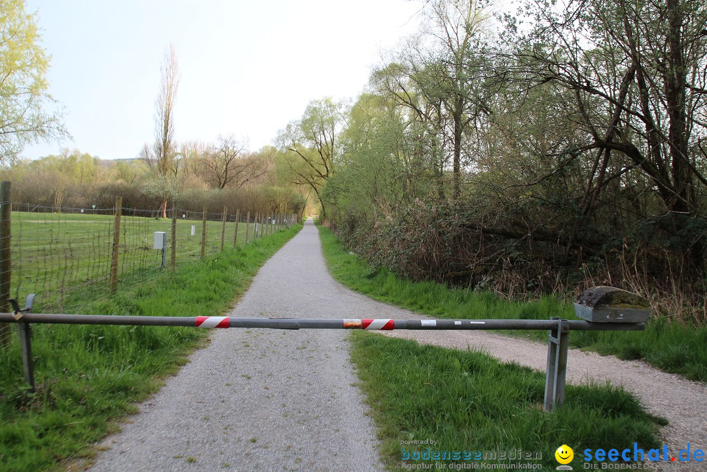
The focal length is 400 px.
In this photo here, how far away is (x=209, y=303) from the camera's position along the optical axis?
25.6 feet

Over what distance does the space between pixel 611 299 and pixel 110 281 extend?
742cm

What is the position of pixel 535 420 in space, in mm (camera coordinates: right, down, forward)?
(1521, 1537, 3363)

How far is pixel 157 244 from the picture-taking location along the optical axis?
10.4 m

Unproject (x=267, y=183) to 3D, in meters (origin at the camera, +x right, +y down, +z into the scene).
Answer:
(-10.23, -6.26, 47.91)

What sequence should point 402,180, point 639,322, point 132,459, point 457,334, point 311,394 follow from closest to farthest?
point 132,459
point 639,322
point 311,394
point 457,334
point 402,180

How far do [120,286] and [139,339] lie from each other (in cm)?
380

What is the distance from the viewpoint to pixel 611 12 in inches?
288

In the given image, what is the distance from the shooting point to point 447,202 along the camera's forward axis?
11148 mm

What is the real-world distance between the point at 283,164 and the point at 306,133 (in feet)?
15.0

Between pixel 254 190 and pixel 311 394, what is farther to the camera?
pixel 254 190

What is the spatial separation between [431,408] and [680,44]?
798cm

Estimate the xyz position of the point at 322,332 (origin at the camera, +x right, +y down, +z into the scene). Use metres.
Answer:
(-0.53, 1.64, 6.83)

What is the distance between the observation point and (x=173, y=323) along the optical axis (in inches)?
134

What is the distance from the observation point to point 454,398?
3.83 m

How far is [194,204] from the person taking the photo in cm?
4897

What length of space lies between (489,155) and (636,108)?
129 inches

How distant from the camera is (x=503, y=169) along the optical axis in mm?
10289

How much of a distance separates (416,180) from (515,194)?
535cm

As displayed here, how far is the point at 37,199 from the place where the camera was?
2725 cm

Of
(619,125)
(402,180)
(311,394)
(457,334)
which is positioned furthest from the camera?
(402,180)

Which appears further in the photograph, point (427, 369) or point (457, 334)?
point (457, 334)
